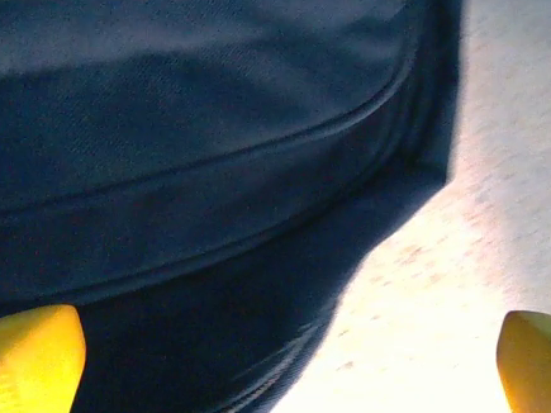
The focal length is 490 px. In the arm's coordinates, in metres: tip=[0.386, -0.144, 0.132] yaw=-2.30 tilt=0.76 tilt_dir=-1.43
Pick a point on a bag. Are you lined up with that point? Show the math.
Bag: pixel (169, 72)
Going straight down, the gripper lands at: (174, 280)
Error right in the image ≈ -0.009 m
Error up in the image ≈ 0.061 m
Image right, in the arm's axes = (cos(yaw), sin(yaw)) = (cos(-2.30), sin(-2.30)) = (-0.666, -0.746)
Image up, in the arm's axes = (-sin(yaw), cos(yaw)) = (0.746, -0.666)
Move = error right × image right + error up × image up = -0.009 × (-0.666, -0.746) + 0.061 × (0.746, -0.666) = (0.051, -0.034) m
New position = tip + move = (0.386, -0.144) + (0.051, -0.034) = (0.437, -0.178) m
Length of the move = √(0.051² + (-0.034)²) = 0.061 m
Lined up (within 0.02 m)? 0.061 ≥ 0.02, so no
